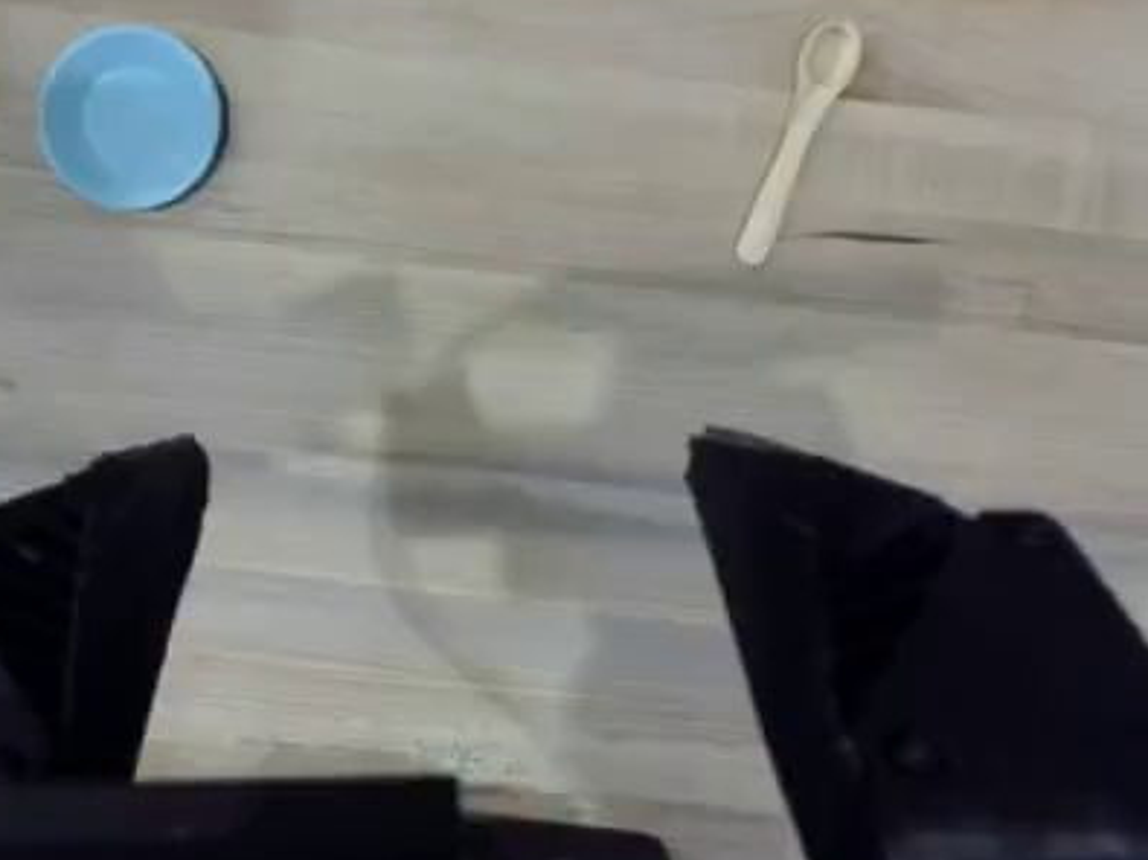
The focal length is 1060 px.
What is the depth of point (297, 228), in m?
0.47
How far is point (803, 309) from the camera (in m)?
0.47
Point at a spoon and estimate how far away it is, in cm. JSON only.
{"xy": [797, 138], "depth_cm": 45.8}
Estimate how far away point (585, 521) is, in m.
0.47
